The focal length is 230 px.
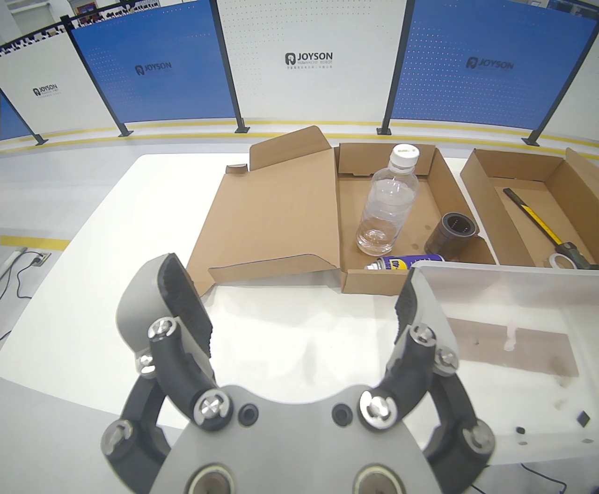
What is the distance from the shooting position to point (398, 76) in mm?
1820

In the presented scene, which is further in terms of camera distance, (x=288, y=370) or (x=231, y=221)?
(x=231, y=221)

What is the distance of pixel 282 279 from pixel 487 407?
1.062ft

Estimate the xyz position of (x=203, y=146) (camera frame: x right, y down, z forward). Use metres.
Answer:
(-0.931, -1.130, 2.246)

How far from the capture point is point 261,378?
29.6 centimetres

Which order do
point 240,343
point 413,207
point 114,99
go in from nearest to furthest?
point 240,343, point 413,207, point 114,99

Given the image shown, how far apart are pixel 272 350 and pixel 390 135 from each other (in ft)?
7.860

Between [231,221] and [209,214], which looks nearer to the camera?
[231,221]

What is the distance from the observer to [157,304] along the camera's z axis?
8.8 cm

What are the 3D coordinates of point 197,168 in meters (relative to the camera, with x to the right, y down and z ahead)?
(-0.257, -0.232, 0.580)

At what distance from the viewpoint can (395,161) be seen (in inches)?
10.15

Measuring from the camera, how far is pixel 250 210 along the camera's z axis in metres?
0.446

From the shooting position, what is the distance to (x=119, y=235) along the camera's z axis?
46.6 cm

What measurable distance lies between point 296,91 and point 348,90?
0.481m

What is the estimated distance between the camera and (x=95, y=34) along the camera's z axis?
5.787 feet

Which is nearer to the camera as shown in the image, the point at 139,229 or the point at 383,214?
the point at 383,214

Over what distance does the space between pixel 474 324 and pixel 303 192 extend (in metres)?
0.350

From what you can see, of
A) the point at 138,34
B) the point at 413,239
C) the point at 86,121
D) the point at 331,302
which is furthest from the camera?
the point at 86,121

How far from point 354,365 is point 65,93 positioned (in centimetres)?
382.8

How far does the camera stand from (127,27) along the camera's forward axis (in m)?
1.732

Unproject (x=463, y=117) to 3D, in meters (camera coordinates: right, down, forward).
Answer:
(1.578, -1.305, 1.985)

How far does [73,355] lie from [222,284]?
25.5 centimetres

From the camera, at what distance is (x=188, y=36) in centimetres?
177.6
